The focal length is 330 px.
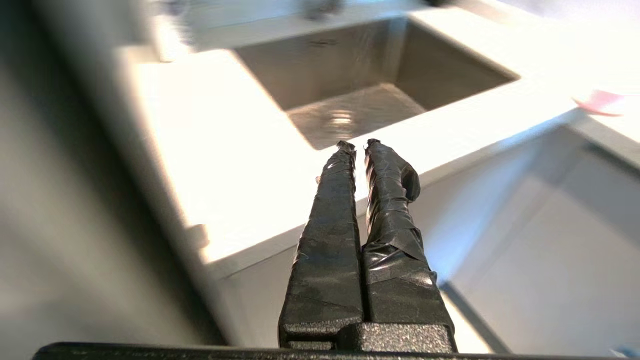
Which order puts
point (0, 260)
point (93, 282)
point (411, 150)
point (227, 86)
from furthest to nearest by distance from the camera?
1. point (227, 86)
2. point (411, 150)
3. point (93, 282)
4. point (0, 260)

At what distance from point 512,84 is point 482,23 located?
312 millimetres

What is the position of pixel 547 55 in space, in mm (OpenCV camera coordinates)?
(494, -287, 709)

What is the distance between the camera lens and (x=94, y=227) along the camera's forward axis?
10.90 inches

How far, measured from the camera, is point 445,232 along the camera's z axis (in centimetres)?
72.8

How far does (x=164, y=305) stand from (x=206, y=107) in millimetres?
301

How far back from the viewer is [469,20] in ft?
2.727

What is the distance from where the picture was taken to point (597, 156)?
58.9cm

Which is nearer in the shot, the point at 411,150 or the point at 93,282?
the point at 93,282

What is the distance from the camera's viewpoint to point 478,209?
74.3 centimetres

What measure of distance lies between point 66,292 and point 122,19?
524 millimetres

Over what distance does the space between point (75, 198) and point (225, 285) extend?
0.666 ft

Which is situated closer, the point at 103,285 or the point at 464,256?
the point at 103,285

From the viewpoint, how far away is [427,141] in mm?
484

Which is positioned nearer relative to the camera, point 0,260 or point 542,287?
point 0,260

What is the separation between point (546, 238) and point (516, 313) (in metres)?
0.289

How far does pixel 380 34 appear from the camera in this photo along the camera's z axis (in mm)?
871

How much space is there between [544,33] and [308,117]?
1.919 feet

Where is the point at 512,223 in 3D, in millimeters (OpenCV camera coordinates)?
(477, 93, 813)

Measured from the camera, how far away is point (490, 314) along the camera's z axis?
1.007 meters

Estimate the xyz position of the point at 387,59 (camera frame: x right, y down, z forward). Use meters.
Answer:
(0.189, -0.363, 0.936)

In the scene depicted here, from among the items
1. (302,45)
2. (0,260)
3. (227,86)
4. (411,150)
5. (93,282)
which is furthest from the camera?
(302,45)

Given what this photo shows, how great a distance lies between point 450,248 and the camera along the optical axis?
850mm
